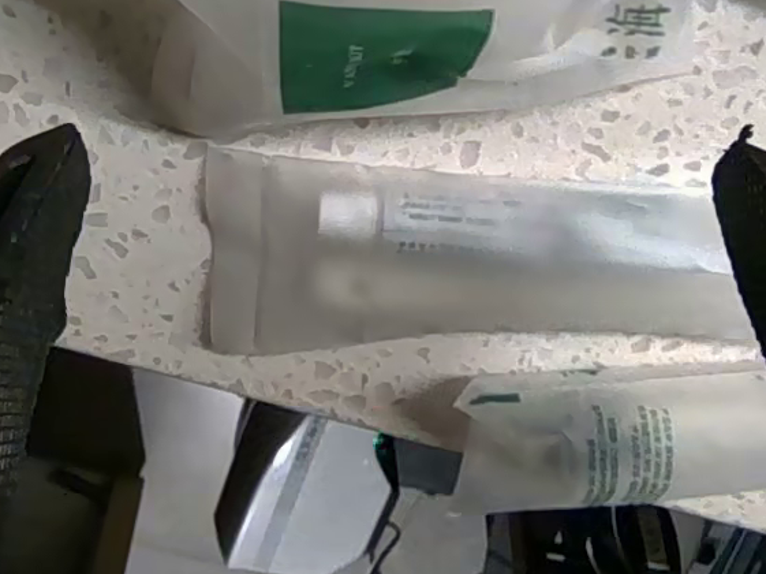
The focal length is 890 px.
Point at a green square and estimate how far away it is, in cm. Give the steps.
Location: (367, 56)
Endpoints: (278, 56), (473, 65)
Apparent size = √((473 - 278)² + (65 - 56)²) = 195 px
Physical size ≈ 2.8 cm
Distance from the camera = focal length × physical size / apparent size = 890 × 2.8 / 195 = 12.8 cm
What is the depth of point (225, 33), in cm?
12.4
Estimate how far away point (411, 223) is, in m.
0.159
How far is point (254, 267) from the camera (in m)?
0.168
